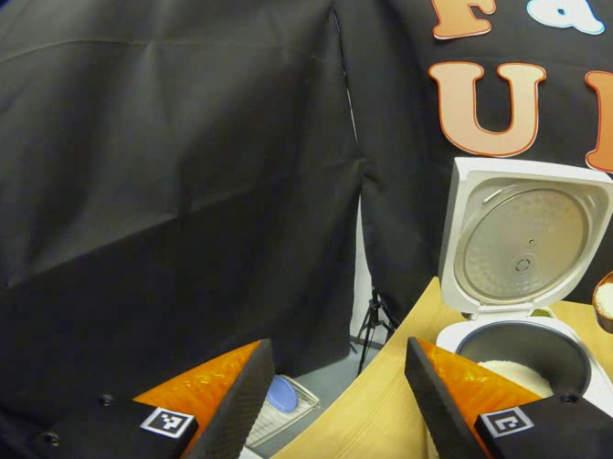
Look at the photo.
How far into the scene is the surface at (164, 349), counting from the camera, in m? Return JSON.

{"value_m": 0.514}

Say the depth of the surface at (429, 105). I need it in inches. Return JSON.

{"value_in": 30.5}

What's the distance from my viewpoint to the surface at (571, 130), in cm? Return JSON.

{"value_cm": 44.7}

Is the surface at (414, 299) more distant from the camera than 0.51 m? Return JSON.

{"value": true}

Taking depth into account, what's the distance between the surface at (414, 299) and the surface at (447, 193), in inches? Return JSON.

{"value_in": 20.2}

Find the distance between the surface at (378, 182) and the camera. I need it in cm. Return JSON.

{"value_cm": 98.6}

